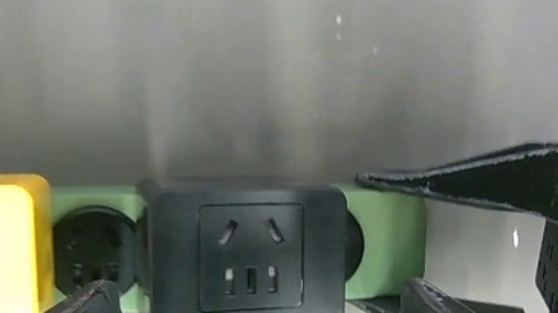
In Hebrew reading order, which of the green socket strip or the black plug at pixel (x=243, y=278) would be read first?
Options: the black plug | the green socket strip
the green socket strip
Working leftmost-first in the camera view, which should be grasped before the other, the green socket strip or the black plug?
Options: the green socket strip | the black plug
the black plug
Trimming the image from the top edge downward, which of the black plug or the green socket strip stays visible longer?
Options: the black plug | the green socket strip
the black plug
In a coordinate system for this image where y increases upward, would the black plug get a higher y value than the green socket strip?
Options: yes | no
no
